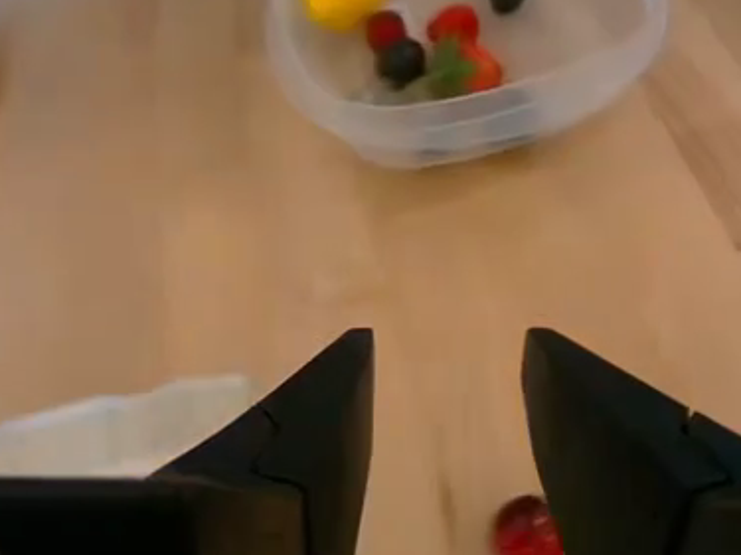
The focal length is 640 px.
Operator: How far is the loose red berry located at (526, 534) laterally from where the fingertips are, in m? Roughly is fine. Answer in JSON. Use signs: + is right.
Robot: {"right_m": 0.04}
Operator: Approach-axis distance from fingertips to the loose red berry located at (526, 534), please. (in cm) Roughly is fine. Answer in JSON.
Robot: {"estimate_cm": 6}
